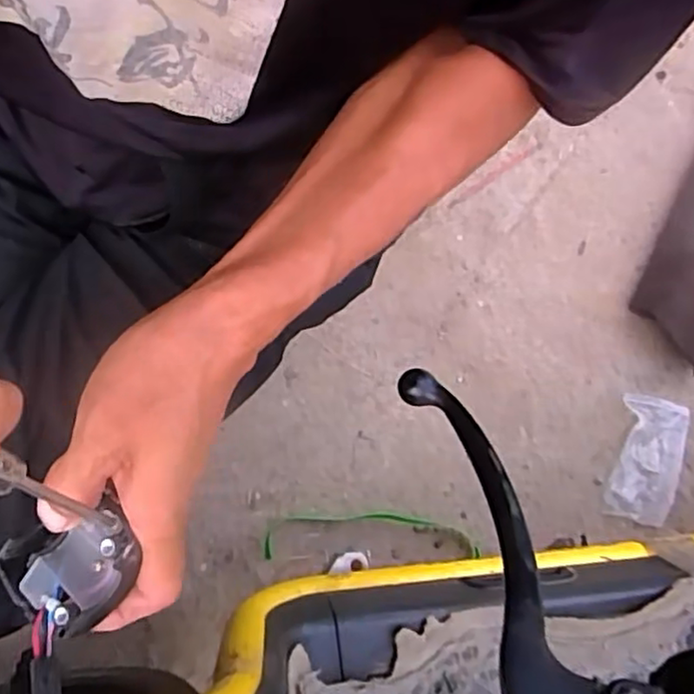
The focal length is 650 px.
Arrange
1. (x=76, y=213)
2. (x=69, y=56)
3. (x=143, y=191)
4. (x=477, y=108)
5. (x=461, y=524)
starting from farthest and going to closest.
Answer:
1. (x=461, y=524)
2. (x=76, y=213)
3. (x=143, y=191)
4. (x=477, y=108)
5. (x=69, y=56)

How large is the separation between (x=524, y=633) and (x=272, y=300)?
6.29 inches

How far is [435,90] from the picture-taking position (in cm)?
32.7

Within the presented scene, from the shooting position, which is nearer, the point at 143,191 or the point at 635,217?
the point at 143,191

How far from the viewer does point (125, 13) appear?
27.3 cm

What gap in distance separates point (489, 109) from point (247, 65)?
123 millimetres

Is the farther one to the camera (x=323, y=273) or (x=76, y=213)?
(x=76, y=213)

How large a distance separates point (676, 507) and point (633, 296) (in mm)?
333

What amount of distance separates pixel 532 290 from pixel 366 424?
0.350m

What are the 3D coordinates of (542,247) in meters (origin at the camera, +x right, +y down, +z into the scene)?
(0.309, -0.172, 1.139)

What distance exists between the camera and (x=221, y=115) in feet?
1.117

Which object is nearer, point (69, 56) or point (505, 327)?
point (69, 56)

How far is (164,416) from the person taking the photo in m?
0.269

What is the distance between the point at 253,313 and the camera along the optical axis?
294 mm

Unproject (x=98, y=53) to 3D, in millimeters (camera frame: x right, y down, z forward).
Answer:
(-122, -144, 293)

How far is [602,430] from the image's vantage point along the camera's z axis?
113.0 centimetres

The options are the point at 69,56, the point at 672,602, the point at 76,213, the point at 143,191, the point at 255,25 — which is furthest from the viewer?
the point at 672,602

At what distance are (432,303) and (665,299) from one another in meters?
0.373

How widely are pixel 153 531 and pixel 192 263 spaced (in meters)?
0.198

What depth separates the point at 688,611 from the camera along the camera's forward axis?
724 mm

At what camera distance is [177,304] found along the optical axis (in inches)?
10.97

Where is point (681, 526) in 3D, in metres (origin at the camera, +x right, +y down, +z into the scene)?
(0.492, 0.266, 1.127)

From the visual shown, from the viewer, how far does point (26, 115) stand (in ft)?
1.316
